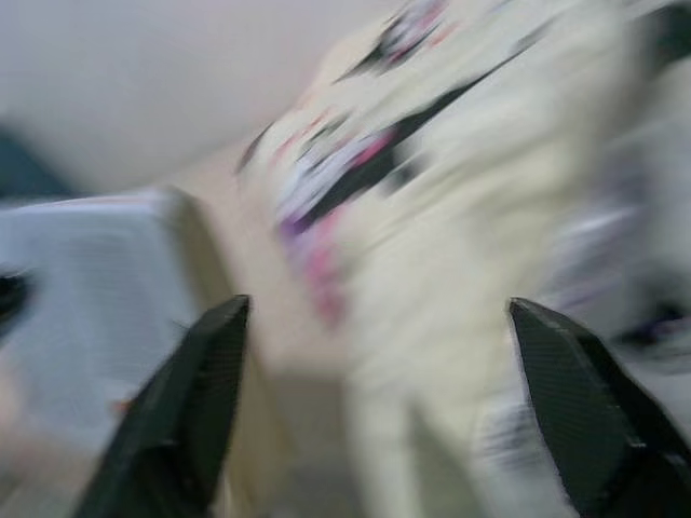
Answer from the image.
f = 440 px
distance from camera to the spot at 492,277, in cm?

15.3

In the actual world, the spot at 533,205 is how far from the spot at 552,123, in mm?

43

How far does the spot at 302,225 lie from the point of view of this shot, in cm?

34.0

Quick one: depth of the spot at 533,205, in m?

0.162

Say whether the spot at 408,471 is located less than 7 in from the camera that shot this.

yes

